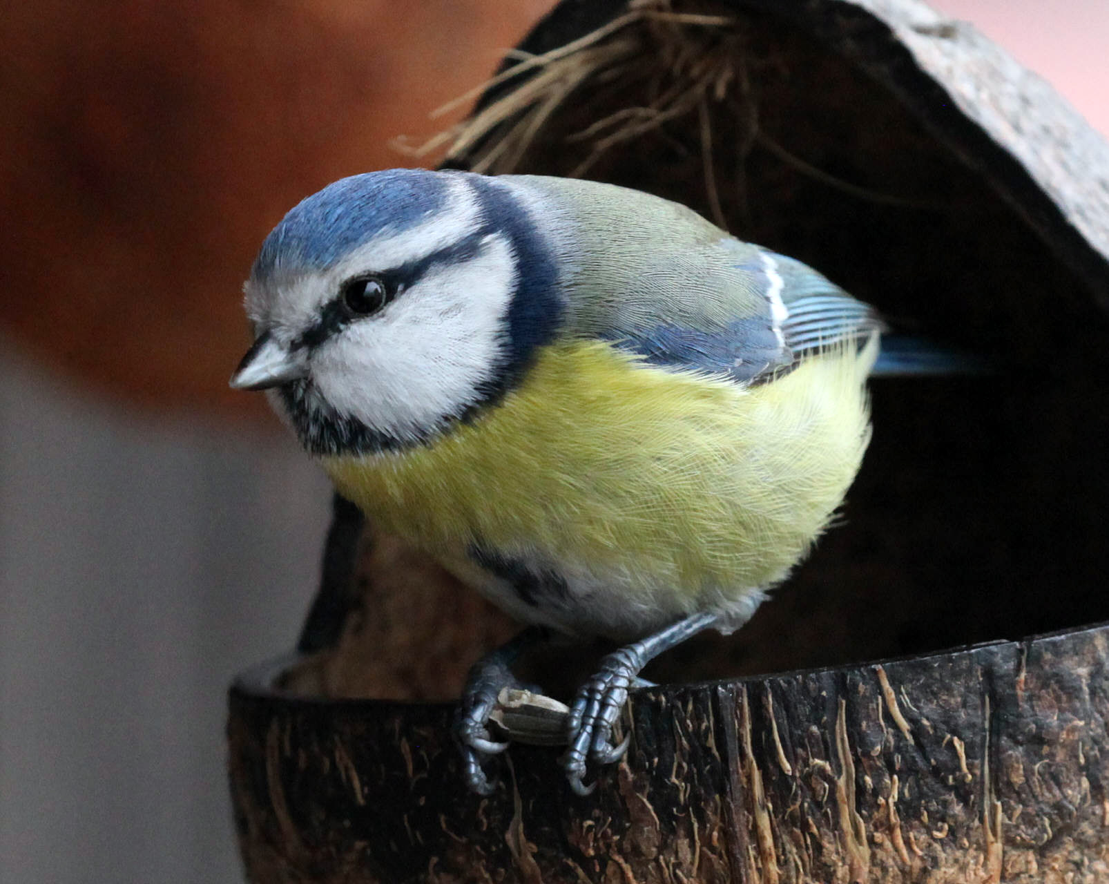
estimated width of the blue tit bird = 6 centimetres
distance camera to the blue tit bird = 15 centimetres
